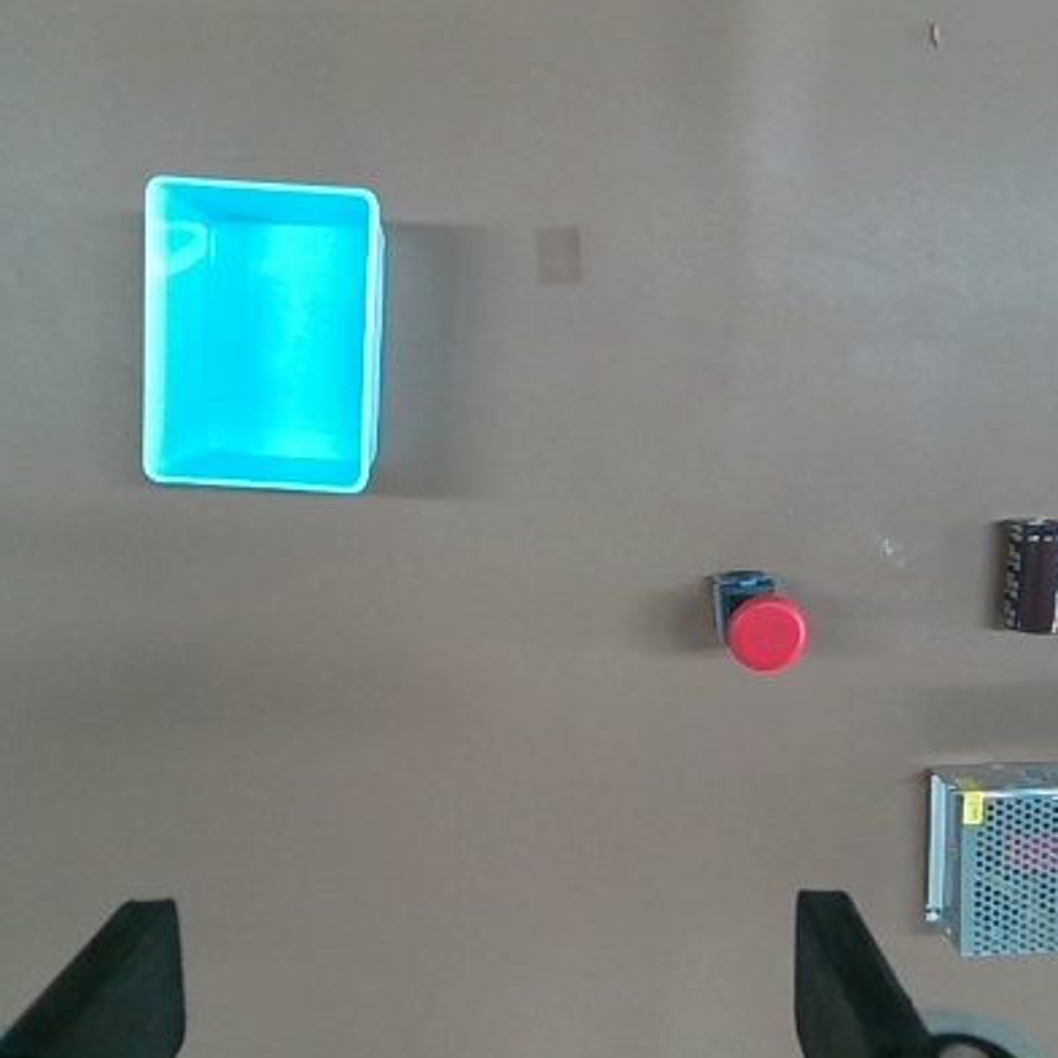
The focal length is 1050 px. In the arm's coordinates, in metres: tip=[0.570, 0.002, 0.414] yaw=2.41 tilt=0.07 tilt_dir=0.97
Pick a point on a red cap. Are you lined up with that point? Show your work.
Red cap: at (763, 633)
Where the gripper would land: (535, 520)
Gap right in the image ≈ 0.113 m
Gap up in the image ≈ -0.049 m
Image right, in the arm's axes = (cos(yaw), sin(yaw)) = (cos(2.41), sin(2.41)) = (-0.744, 0.668)
Image up, in the arm's axes = (-sin(yaw), cos(yaw)) = (-0.668, -0.744)
Move = gap right × image right + gap up × image up = 0.113 × (-0.744, 0.668) + (-0.049) × (-0.668, -0.744) = (-0.051, 0.112) m
New position = tip + move = (0.570, 0.002) + (-0.051, 0.112) = (0.519, 0.114) m
Length of the move = √((-0.051)² + 0.112²) = 0.123 m
Lined up (within 0.02 m)? 0.123 ≥ 0.02, so no
